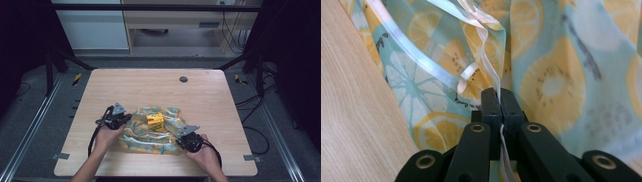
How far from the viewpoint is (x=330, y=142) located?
109 mm

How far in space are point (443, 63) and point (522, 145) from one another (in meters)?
0.08

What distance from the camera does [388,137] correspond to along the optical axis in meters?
0.11

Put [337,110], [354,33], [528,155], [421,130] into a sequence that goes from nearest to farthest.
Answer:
1. [528,155]
2. [421,130]
3. [337,110]
4. [354,33]

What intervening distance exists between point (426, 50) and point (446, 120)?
0.06m

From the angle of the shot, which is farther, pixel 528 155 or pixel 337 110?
pixel 337 110

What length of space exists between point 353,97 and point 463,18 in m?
0.10

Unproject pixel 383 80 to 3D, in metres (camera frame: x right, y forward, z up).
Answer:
(-0.070, 0.118, 0.008)

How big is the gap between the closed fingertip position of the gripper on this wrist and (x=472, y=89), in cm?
1.8

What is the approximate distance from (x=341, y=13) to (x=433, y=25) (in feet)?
0.31

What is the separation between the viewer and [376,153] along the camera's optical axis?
107mm

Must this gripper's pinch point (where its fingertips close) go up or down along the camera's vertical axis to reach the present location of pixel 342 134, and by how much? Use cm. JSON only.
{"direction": "down", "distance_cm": 2.1}

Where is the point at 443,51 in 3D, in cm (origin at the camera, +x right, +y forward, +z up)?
(-2.8, 12.4, 3.0)

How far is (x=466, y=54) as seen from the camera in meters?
0.12

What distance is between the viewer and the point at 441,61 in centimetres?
12.0

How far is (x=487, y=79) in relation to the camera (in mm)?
111

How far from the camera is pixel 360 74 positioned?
129mm

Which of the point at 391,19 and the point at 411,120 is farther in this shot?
the point at 391,19

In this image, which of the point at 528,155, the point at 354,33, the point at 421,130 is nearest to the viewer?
the point at 528,155

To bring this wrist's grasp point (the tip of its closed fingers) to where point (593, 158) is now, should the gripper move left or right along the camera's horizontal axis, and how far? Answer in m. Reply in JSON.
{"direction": "right", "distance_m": 0.030}

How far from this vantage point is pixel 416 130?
0.10 meters

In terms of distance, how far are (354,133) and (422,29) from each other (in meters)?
0.09

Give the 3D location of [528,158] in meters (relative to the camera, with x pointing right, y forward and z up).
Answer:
(0.017, 0.060, -0.025)

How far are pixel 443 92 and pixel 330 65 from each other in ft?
0.34

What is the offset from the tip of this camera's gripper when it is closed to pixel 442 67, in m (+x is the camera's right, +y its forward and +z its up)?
(-0.036, 0.004, 0.025)

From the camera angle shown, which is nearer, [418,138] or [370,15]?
[418,138]

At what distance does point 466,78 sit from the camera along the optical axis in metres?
0.11
